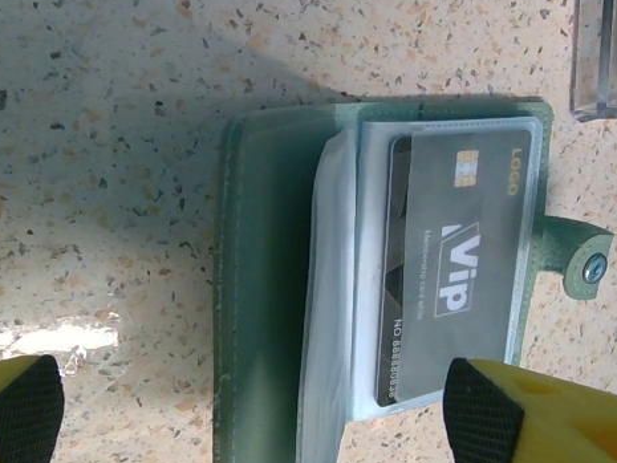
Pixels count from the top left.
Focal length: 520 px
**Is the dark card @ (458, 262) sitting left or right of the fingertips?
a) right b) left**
a)

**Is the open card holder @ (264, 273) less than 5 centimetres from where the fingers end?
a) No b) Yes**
b)

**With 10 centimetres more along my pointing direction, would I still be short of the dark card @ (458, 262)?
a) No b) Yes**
a)

